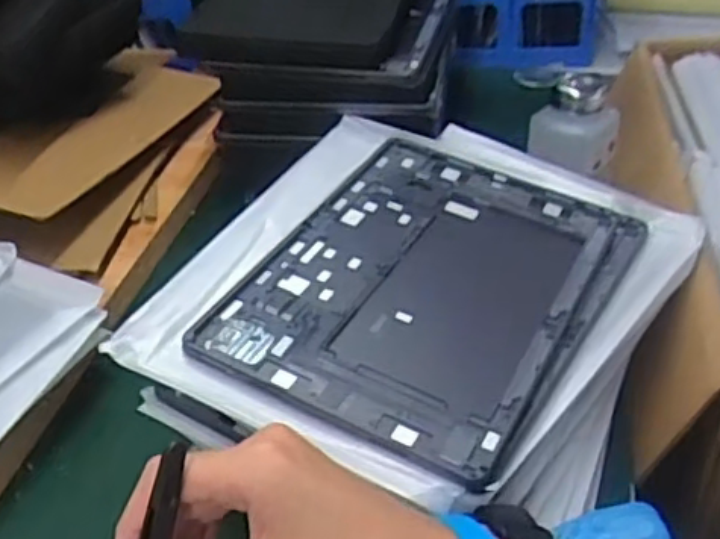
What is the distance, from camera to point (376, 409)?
1.392 ft

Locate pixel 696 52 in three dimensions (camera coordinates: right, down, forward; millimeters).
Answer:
(306, -198, 805)

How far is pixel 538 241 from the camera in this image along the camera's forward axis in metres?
0.552

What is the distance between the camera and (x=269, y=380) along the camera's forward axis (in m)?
0.433

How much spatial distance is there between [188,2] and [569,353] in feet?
1.964

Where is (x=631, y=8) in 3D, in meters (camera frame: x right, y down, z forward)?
(0.298, -0.287, 0.968)

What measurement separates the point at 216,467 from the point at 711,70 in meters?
0.632

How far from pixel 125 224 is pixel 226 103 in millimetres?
124

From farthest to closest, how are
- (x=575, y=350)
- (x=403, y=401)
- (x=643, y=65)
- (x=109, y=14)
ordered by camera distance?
(x=643, y=65)
(x=109, y=14)
(x=575, y=350)
(x=403, y=401)

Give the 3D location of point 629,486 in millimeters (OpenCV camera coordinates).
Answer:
(158, 128, 516)

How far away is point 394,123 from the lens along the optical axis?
24.68 inches

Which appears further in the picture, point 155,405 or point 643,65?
point 643,65

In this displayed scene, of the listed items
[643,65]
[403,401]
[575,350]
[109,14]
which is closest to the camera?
[403,401]

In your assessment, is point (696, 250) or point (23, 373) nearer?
point (23, 373)

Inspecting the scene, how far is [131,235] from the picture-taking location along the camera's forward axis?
2.148ft

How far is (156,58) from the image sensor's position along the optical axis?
0.862 m

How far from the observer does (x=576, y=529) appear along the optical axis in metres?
0.388

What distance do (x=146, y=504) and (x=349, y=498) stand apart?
0.081 m

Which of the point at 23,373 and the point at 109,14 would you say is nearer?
the point at 23,373

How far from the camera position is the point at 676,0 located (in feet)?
3.226

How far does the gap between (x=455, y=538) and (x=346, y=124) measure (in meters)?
0.347

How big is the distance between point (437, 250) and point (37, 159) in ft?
1.096

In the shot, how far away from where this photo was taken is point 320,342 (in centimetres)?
45.7
